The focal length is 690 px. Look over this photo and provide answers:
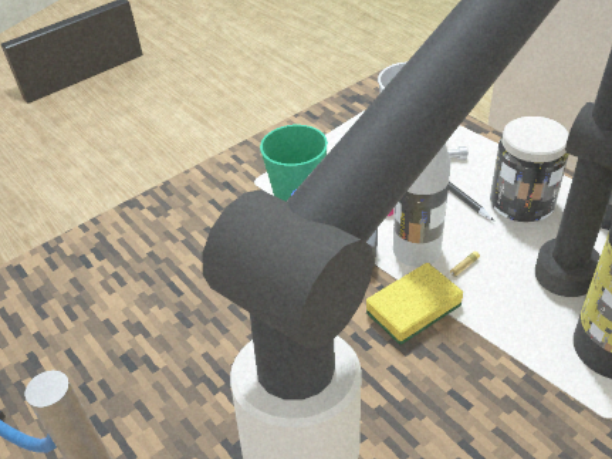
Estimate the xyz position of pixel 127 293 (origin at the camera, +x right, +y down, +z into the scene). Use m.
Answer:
(-0.218, 0.078, 0.836)

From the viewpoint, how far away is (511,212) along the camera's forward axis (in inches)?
34.14

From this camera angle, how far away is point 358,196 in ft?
1.005

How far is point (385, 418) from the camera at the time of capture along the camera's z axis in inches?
27.12

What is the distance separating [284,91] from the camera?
272.8cm

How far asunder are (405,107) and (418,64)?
0.028 metres

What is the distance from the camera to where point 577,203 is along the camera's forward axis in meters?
0.712

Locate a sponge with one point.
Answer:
(413,303)

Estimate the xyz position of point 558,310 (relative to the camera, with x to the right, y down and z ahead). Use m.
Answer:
(0.285, 0.091, 0.772)

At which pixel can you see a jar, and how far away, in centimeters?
(528,168), 81.4 centimeters

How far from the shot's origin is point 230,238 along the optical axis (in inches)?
11.73

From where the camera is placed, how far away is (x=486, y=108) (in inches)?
100.68

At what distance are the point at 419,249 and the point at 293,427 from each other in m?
0.508

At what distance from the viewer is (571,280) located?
76.2 centimetres
